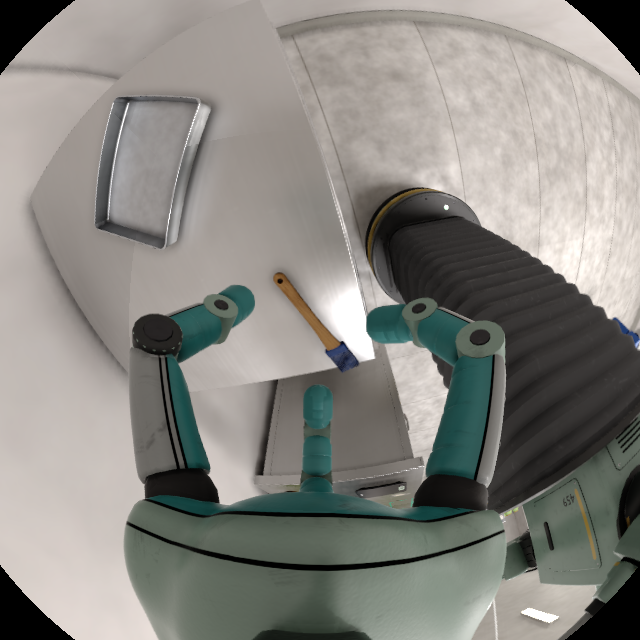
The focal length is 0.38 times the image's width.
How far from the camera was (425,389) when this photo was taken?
181.2 cm

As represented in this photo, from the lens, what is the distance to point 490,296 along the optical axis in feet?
1.299

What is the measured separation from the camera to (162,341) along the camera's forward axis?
2.54 inches

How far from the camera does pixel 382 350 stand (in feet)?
4.279

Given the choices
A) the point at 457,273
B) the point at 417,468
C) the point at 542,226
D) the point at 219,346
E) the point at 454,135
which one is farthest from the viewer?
the point at 542,226

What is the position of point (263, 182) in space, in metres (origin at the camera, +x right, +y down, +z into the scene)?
(-0.068, -0.165, 0.255)

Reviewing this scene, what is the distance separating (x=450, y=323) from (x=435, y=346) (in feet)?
0.034

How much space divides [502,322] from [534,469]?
0.794 ft

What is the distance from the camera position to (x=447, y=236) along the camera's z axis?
66.6cm

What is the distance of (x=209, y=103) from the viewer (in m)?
0.185

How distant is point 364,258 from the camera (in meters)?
1.206

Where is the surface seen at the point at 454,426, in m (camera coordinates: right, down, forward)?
(0.034, 0.027, 0.050)

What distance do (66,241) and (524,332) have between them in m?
0.850

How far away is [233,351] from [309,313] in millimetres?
163

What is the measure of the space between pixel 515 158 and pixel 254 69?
1.435 metres

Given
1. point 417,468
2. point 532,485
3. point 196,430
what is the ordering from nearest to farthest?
point 196,430
point 532,485
point 417,468

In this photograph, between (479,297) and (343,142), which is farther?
(343,142)

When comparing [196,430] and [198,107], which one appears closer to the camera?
[196,430]

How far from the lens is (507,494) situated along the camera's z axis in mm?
213

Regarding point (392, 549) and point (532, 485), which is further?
point (532, 485)

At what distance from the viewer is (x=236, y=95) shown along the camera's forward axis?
0.187 metres

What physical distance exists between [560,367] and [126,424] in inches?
34.22

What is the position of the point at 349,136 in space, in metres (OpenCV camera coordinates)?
(0.131, -0.816, 0.861)
